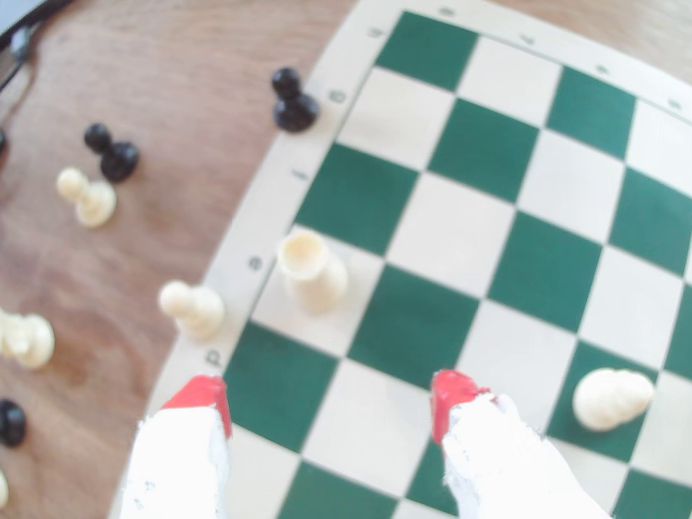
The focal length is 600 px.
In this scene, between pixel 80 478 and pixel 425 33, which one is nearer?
pixel 80 478

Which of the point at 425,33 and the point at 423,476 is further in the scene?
the point at 425,33

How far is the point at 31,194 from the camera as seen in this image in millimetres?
237

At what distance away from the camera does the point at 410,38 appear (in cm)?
24.2

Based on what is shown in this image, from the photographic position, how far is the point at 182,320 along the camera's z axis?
0.650 ft

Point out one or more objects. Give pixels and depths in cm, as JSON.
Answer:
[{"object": "rook", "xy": [311, 271], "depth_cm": 18.3}]

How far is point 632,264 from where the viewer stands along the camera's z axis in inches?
8.04

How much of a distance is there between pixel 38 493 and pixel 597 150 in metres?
0.28

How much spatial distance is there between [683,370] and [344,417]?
12.9 cm

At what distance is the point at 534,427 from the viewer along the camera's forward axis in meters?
0.19

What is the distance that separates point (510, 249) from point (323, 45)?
11.9 centimetres

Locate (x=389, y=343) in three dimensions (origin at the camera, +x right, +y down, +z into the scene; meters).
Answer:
(0.015, 0.029, 0.204)

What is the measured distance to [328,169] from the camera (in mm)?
226

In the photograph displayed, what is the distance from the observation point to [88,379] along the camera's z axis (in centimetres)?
21.0

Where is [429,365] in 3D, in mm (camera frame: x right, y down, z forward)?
(29, 37, 201)

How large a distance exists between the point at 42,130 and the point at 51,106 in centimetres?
1.4

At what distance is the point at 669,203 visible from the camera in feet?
0.69
